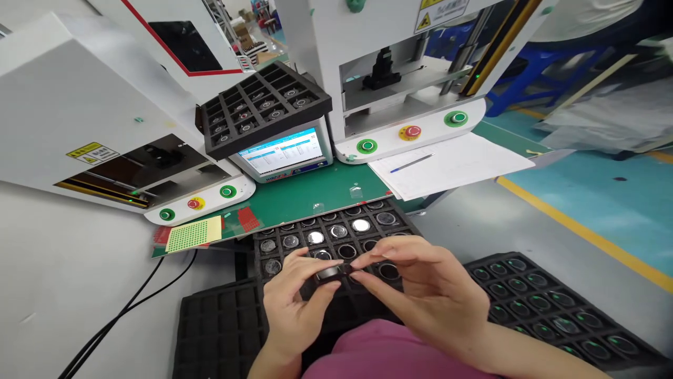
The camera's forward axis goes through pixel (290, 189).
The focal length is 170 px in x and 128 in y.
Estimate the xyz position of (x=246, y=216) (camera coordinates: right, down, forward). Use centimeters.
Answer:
(-14.5, 11.8, 55.9)

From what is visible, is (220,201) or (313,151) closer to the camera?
(313,151)

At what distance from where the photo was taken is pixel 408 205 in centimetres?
89.2

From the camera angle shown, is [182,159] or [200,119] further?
[182,159]

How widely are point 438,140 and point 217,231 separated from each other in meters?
0.78

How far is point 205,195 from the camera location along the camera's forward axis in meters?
0.58

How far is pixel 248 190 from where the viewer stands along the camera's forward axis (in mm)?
579

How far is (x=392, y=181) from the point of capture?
477 millimetres

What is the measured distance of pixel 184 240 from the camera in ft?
1.91

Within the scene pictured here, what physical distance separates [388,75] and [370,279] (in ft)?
2.07

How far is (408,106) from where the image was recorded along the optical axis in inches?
20.16

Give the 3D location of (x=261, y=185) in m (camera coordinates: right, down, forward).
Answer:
(-0.105, -0.023, 0.629)

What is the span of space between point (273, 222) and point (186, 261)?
53.1cm

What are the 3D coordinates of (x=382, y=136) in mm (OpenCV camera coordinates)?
(276, -212, 500)

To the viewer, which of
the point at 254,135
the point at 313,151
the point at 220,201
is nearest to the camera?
the point at 254,135

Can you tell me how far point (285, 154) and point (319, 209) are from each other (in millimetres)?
233

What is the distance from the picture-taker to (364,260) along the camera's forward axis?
16.2 cm

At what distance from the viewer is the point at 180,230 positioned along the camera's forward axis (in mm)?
616

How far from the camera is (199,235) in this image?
57.4 cm

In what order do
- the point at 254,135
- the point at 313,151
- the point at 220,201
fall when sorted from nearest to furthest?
the point at 254,135 < the point at 313,151 < the point at 220,201

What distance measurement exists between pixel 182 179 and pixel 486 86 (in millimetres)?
962

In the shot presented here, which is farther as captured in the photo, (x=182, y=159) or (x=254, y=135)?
(x=182, y=159)

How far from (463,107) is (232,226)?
0.80m
